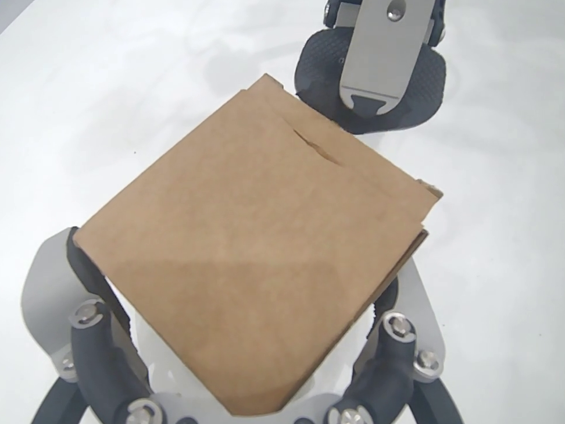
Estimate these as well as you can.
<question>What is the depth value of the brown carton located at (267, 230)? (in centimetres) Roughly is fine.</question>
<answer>9 centimetres</answer>
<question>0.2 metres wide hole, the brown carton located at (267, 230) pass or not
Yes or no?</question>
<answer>yes</answer>
